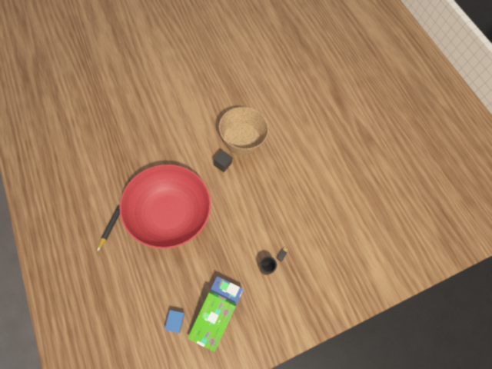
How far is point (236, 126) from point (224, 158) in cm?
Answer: 10.3
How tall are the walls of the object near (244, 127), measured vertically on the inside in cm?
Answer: 4.5
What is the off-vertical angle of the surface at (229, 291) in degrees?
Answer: 90
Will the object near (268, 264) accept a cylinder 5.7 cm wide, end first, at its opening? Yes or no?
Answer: No.
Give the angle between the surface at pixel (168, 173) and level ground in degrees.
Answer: 58
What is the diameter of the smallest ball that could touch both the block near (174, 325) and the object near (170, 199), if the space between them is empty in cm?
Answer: 11.1
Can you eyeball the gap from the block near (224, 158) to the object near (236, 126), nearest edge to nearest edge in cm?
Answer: 1.4
